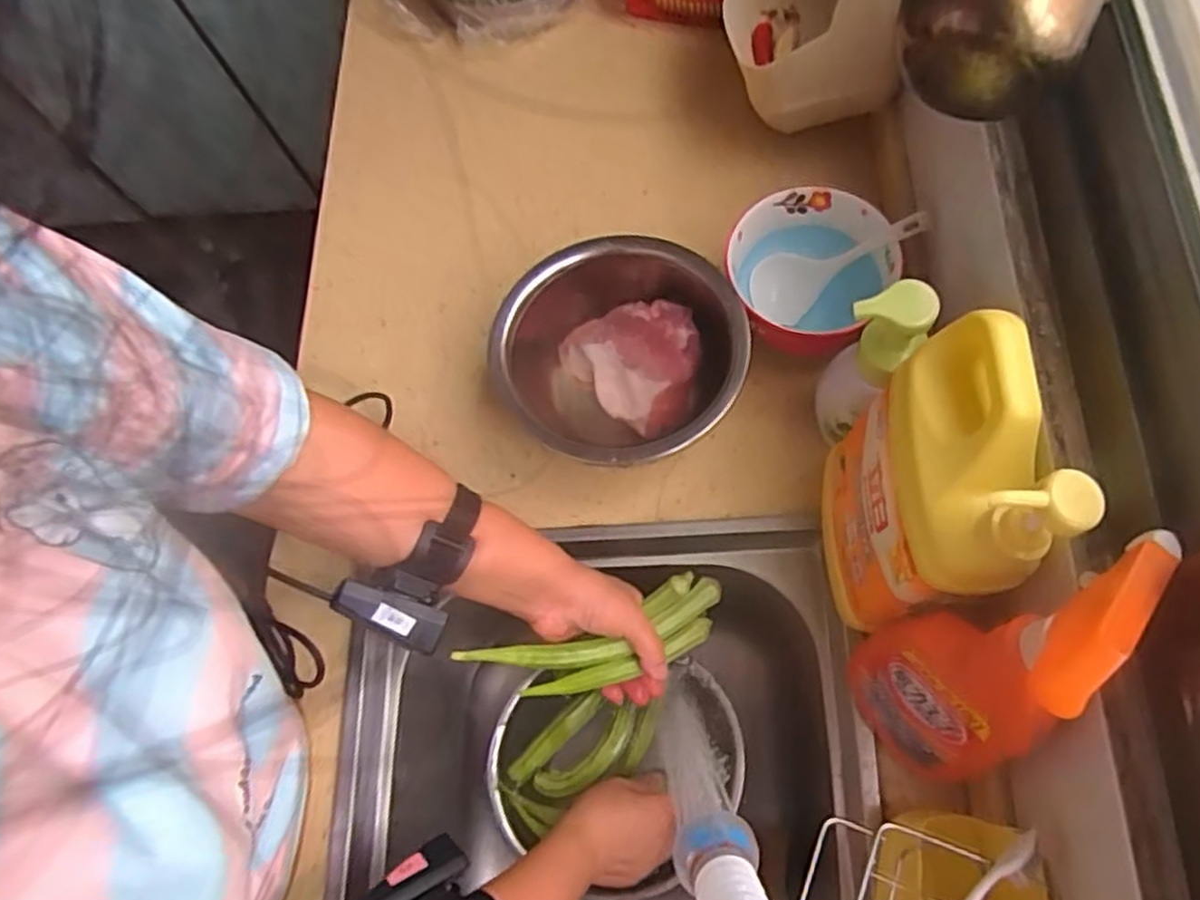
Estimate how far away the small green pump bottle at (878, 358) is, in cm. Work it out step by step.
Opposite edges: (932, 287), (816, 422)
Real size ≈ 12.7 cm
Size in the image = √((932 - 816)² + (422 - 287)²) = 178 px
Focal length ≈ 720 px
Depth = focal length × real size / size in the image = 720 × 12.7 / 178 = 51.4 cm
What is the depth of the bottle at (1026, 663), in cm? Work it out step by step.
Opposite edges: (849, 685), (1179, 567)
Real size ≈ 19.7 cm
Size in the image = √((1179 - 849)² + (685 - 567)²) = 350 px
Depth = focal length × real size / size in the image = 720 × 19.7 / 350 = 40.5 cm
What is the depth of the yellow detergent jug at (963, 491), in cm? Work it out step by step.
Opposite edges: (833, 603), (1096, 480)
Real size ≈ 17.8 cm
Size in the image = √((1096 - 833)² + (603 - 480)²) = 290 px
Depth = focal length × real size / size in the image = 720 × 17.8 / 290 = 44.2 cm
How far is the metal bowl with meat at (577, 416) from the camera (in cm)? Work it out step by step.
Opposite edges: (487, 347), (752, 347)
Real size ≈ 21.6 cm
Size in the image = 752 - 487 = 265 px
Depth = focal length × real size / size in the image = 720 × 21.6 / 265 = 58.7 cm
